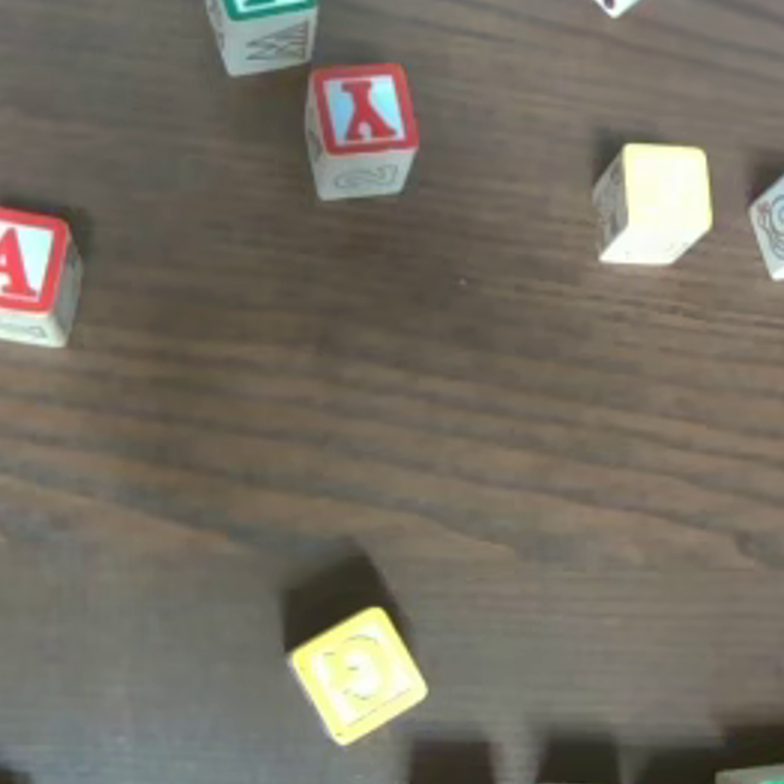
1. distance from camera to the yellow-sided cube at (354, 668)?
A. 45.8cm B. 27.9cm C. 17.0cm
B
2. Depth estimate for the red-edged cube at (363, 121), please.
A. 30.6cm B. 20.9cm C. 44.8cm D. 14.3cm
A
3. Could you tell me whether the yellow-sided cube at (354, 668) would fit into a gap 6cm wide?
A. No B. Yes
B
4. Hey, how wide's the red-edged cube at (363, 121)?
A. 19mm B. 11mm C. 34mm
C
